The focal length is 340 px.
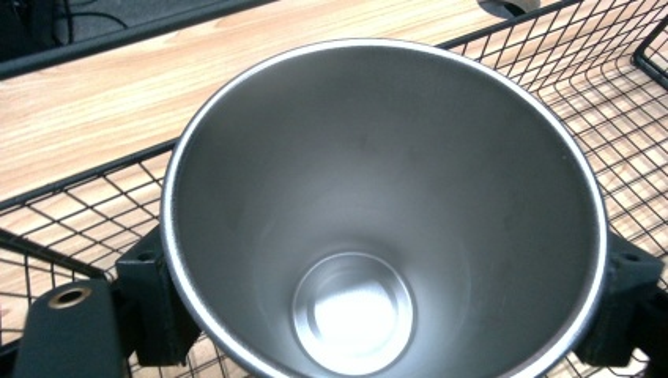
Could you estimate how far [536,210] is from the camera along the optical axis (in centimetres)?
7.3

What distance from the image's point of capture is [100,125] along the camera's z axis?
0.224m

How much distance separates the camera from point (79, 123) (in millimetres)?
225

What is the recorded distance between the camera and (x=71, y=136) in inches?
8.67

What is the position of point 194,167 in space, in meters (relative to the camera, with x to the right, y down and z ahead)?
(-0.028, -0.004, 0.069)

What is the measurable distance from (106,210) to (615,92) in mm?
327

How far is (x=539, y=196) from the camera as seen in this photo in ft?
0.237

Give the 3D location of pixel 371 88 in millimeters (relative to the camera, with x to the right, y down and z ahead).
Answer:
(10, -27, 91)

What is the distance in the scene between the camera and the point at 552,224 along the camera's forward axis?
68 mm

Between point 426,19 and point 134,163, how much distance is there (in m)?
0.233

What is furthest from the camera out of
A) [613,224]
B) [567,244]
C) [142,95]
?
[142,95]

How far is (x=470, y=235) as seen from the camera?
0.311ft

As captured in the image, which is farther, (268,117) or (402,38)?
(402,38)

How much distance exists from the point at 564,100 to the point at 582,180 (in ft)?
0.648

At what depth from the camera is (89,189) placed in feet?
0.665

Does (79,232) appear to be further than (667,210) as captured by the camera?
No

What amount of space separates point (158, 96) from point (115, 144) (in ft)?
0.140

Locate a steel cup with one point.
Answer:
(378,205)
